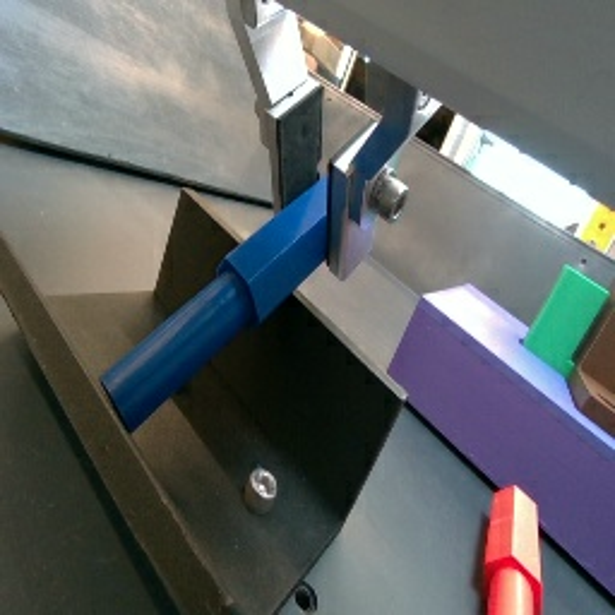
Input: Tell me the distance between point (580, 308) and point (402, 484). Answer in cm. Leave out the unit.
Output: 19.4
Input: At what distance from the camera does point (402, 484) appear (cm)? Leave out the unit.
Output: 18.3
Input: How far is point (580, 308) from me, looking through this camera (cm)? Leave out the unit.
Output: 27.6
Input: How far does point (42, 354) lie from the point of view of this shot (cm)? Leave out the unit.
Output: 8.3
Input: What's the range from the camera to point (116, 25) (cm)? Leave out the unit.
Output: 32.2
